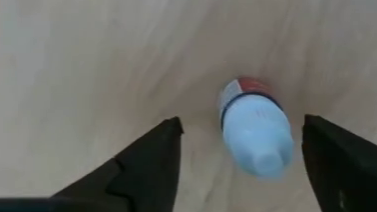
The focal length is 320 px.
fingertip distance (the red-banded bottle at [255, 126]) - 0.027 m
